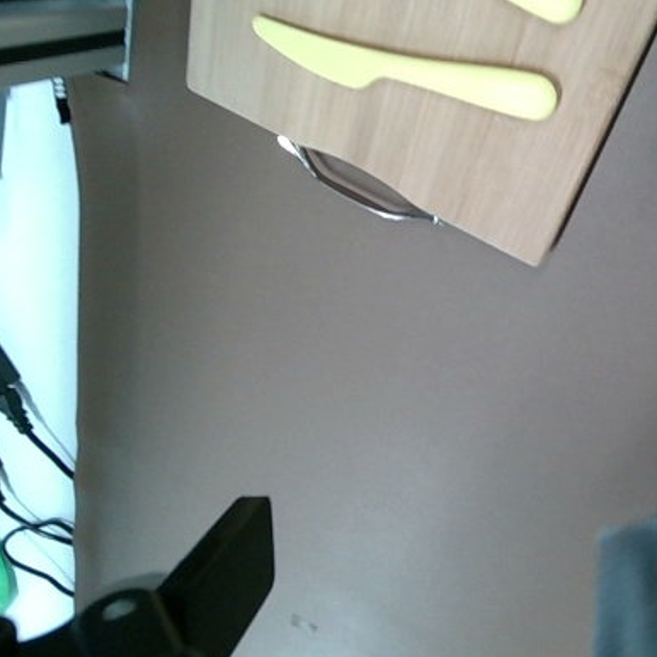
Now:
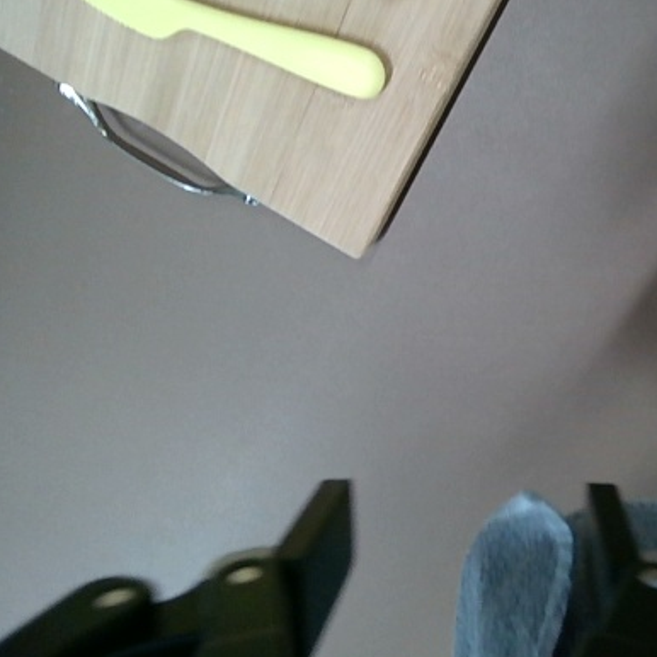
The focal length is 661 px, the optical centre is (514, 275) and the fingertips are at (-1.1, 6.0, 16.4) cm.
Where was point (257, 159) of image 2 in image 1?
[443, 183]
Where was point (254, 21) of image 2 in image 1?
[438, 62]
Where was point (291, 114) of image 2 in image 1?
[472, 141]
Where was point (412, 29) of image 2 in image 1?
[579, 52]
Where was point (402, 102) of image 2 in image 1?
[572, 119]
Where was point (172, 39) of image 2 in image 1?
[369, 87]
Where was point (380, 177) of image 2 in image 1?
[554, 190]
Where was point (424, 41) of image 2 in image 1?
[591, 62]
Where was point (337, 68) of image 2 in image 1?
[512, 95]
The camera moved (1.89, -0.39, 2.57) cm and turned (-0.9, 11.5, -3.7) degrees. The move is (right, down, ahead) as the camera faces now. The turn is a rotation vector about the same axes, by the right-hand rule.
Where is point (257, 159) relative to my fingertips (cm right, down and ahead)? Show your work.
In image 1: (443, 183)
Lens distortion: small
Without the rotation = (443, 183) rotated by (0.9, -11.5, 3.7) degrees = (311, 159)
Disparity in x = 311 − 257 = 54 px
Pixels from centre = 311 − 514 = -203 px
Depth = (focal length × move right − pixels from centre × move ahead) ÷ disparity = (661 × 1.89 − (-203) × 2.57) ÷ 54 = (1249.29 − (-521.71)) ÷ 54 = 1771 ÷ 54 = 32.8 cm
Right of the camera = (x − centre x) × depth ÷ focal length = (257 − 514) × 32.8 ÷ 661 = -12.8 cm
Down from the camera = (y − centre y) × depth ÷ focal length = (159 − 275) × 32.8 ÷ 661 = -5.8 cm
Offset = (right, down, depth) − fingertips = (-12.8, -5.8, 32.8) − (-1.1, 6.0, 16.4) = (-11.7, -11.8, 16.4) cm
Between the fingers? no
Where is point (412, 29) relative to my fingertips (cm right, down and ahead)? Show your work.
In image 1: (579, 52)
Lens distortion: small
Without the rotation = (579, 52) rotated by (0.9, -11.5, 3.7) degrees = (461, 41)
Disparity in x = 461 − 412 = 49 px
Pixels from centre = 461 − 514 = -53 px
Depth = (focal length × move right − pixels from centre × move ahead) ÷ disparity = (661 × 1.89 − (-53) × 2.57) ÷ 49 = (1249.29 − (-136.21)) ÷ 49 = 1385.5 ÷ 49 = 28.3 cm
Right of the camera = (x − centre x) × depth ÷ focal length = (412 − 514) × 28.3 ÷ 661 = -4.4 cm
Down from the camera = (y − centre y) × depth ÷ focal length = (29 − 275) × 28.3 ÷ 661 = -10.5 cm
Offset = (right, down, depth) − fingertips = (-4.4, -10.5, 28.3) − (-1.1, 6.0, 16.4) = (-3.3, -16.5, 11.9) cm
Between the fingers? no
